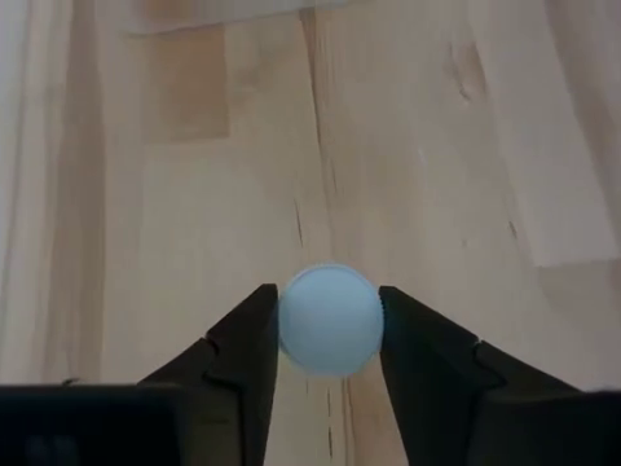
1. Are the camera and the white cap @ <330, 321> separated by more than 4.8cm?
Yes
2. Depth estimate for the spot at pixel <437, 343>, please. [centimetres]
7.4
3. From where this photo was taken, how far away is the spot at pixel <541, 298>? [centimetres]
19.2
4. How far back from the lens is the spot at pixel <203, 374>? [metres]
0.062
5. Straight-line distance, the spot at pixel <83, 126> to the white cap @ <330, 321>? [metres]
0.194
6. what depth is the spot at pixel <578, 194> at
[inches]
8.1
